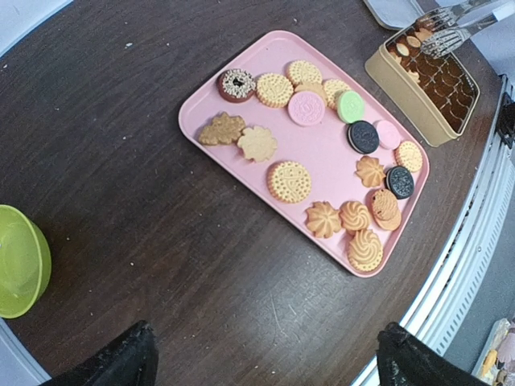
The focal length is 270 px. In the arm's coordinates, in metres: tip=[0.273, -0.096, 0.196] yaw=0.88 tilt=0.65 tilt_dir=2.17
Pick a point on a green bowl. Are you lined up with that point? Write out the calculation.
Green bowl: pixel (30, 247)
Spot straight below the gripper: (230, 285)
Offset right in the picture ≈ -0.233 m
Offset up in the picture ≈ 0.026 m
Picture right, in the arm's axes = (cos(yaw), sin(yaw)) = (cos(0.88), sin(0.88)) = (0.637, 0.771)
Picture up, in the arm's axes = (-sin(yaw), cos(yaw)) = (-0.771, 0.637)
Move = offset right × picture right + offset up × picture up = -0.233 × (0.637, 0.771) + 0.026 × (-0.771, 0.637) = (-0.168, -0.163) m
New position = tip + move = (0.273, -0.096) + (-0.168, -0.163) = (0.105, -0.259) m
Distance to move = √((-0.168)² + (-0.163)²) = 0.234 m
Lined up (within 0.02 m)? 0.234 ≥ 0.02, so no
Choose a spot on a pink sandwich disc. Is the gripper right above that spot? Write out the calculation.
Pink sandwich disc: pixel (306, 106)
Spot straight below the gripper: (230, 285)
Offset right in the picture ≈ 0.084 m
Offset up in the picture ≈ 0.207 m
Picture right, in the arm's axes = (cos(yaw), sin(yaw)) = (cos(0.88), sin(0.88)) = (0.637, 0.771)
Picture up, in the arm's axes = (-sin(yaw), cos(yaw)) = (-0.771, 0.637)
Move = offset right × picture right + offset up × picture up = 0.084 × (0.637, 0.771) + 0.207 × (-0.771, 0.637) = (-0.106, 0.197) m
New position = tip + move = (0.273, -0.096) + (-0.106, 0.197) = (0.167, 0.101) m
Distance to move = √((-0.106)² + 0.197²) = 0.224 m
Lined up (within 0.02 m)? 0.224 ≥ 0.02, so no
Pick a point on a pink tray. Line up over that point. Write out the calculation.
Pink tray: pixel (319, 146)
Spot straight below the gripper: (230, 285)
Offset right in the picture ≈ 0.104 m
Offset up in the picture ≈ 0.163 m
Picture right, in the arm's axes = (cos(yaw), sin(yaw)) = (cos(0.88), sin(0.88)) = (0.637, 0.771)
Picture up, in the arm's axes = (-sin(yaw), cos(yaw)) = (-0.771, 0.637)
Move = offset right × picture right + offset up × picture up = 0.104 × (0.637, 0.771) + 0.163 × (-0.771, 0.637) = (-0.059, 0.184) m
New position = tip + move = (0.273, -0.096) + (-0.059, 0.184) = (0.214, 0.088) m
Distance to move = √((-0.059)² + 0.184²) = 0.193 m
Lined up already (within 0.02 m)? 0.193 ≥ 0.02, so no
